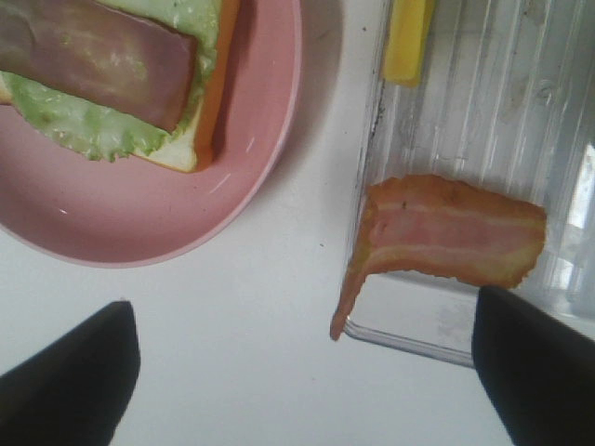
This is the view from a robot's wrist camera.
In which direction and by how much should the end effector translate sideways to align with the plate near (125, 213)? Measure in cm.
Left by 8.7 centimetres
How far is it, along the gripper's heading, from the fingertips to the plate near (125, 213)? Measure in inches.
5.0 inches
